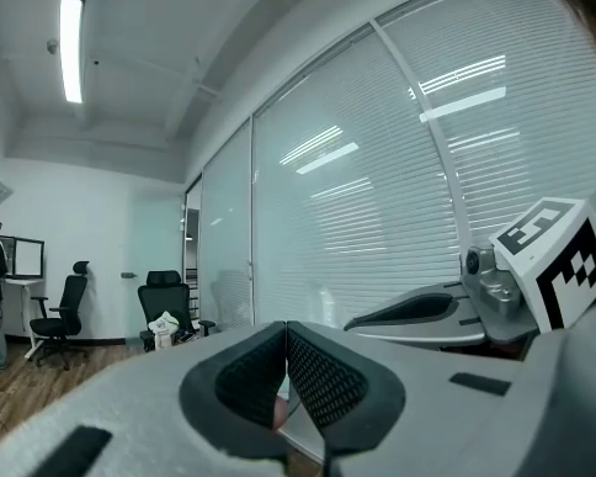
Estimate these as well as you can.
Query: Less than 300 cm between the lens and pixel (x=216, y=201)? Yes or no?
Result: Yes.
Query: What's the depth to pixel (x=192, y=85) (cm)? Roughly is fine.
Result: About 161 cm.
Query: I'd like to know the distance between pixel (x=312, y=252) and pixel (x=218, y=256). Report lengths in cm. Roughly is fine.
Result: Roughly 102 cm in a straight line.
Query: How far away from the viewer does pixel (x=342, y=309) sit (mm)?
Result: Roughly 749 mm from the viewpoint.
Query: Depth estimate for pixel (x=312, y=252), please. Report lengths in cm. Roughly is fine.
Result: About 88 cm from the camera.
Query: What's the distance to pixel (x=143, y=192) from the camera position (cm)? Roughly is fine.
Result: Close to 221 cm.
